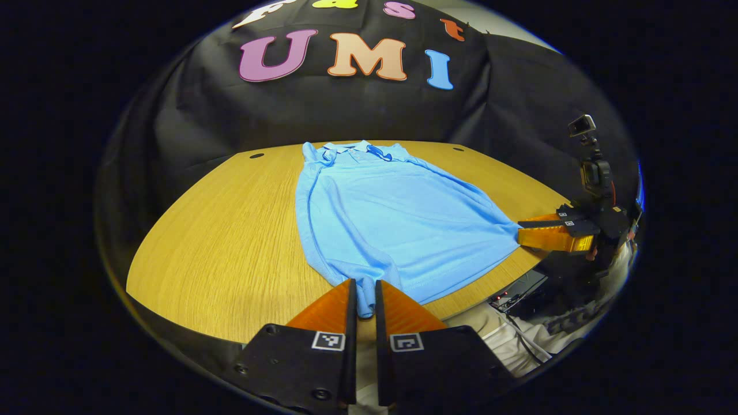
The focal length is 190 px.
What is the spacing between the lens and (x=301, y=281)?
0.513 feet

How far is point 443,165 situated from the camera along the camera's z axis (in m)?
0.466

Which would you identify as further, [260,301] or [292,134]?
[292,134]

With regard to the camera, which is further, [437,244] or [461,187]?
[461,187]

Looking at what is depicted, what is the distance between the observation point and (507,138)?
603mm

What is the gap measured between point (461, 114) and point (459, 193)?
2.353 feet

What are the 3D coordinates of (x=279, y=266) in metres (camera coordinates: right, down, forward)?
(-0.094, 0.063, 0.169)

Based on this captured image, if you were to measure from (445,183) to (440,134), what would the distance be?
584 millimetres

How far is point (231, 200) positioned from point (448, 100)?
92.4 centimetres

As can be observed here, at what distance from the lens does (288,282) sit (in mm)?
154

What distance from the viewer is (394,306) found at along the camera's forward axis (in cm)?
10.3

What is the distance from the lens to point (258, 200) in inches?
10.89

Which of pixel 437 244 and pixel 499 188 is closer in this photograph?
pixel 437 244

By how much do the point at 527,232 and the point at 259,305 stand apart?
1.070ft

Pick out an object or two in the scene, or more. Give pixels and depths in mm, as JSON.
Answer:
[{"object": "light blue shirt", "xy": [392, 219], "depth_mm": 244}]

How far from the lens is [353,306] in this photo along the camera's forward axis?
10.4cm

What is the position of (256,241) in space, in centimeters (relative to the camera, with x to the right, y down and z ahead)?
(-14.0, 4.0, 19.5)

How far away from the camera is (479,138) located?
0.764 metres
